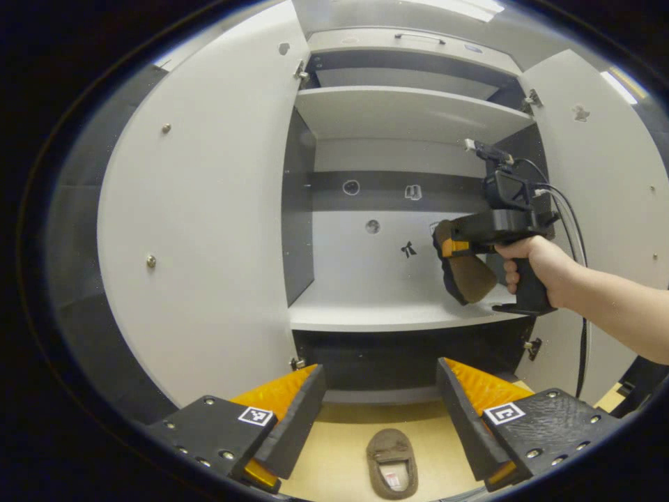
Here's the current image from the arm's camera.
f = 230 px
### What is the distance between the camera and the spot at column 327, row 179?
About 531 millimetres from the camera.

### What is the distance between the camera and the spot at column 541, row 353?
About 241 millimetres from the camera.

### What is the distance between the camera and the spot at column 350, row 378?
About 428 millimetres from the camera.

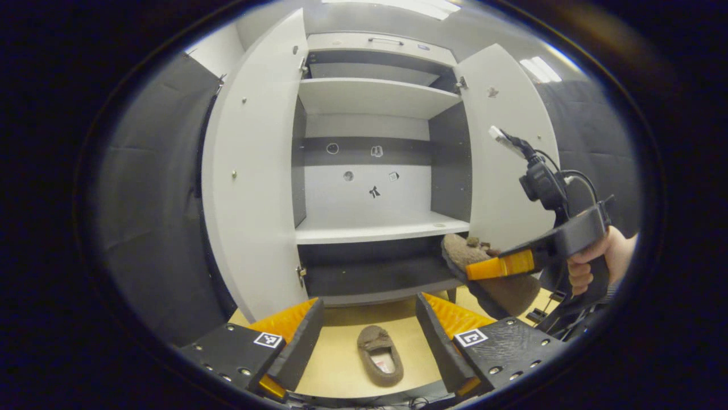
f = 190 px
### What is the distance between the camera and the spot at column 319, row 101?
About 478 millimetres from the camera.

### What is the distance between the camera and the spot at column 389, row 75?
About 527 millimetres from the camera.

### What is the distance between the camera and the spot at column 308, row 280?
About 531 millimetres from the camera.

